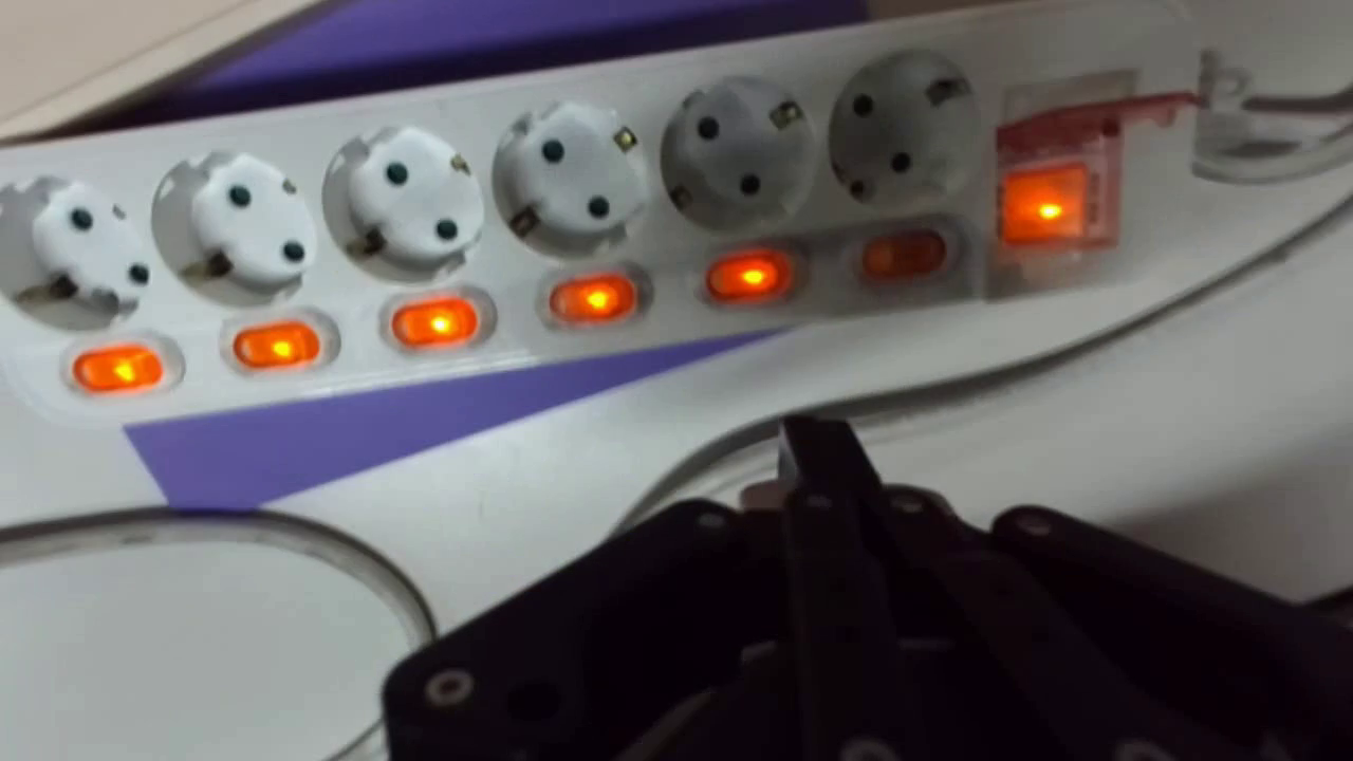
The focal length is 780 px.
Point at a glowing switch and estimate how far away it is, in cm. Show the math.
Location: (751, 276)
Opposite edges: (705, 275), (795, 275)
Span in pixels = 795 − 705 = 90 px
Physical span ≈ 2.4 cm
Depth = focal length × physical span / span in pixels = 780 × 2.4 / 90 = 20.8 cm
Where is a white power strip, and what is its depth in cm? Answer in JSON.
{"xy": [518, 318], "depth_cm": 20.6}
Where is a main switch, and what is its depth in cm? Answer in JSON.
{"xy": [1046, 206], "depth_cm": 20.5}
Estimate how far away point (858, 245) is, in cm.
20.4
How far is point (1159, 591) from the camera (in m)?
0.105
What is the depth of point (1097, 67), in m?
0.191
